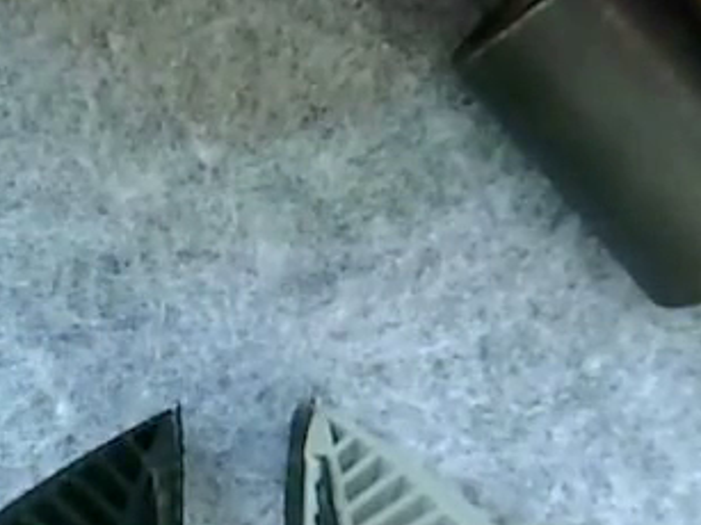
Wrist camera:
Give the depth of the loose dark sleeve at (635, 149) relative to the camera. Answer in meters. 0.097 meters.
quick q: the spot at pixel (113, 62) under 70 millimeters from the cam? Nope.
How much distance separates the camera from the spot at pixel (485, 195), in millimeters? 112 millimeters.
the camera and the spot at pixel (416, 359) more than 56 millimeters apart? Yep.
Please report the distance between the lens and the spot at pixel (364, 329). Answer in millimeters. 115 millimeters.
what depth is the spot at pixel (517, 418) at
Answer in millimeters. 118 millimeters.
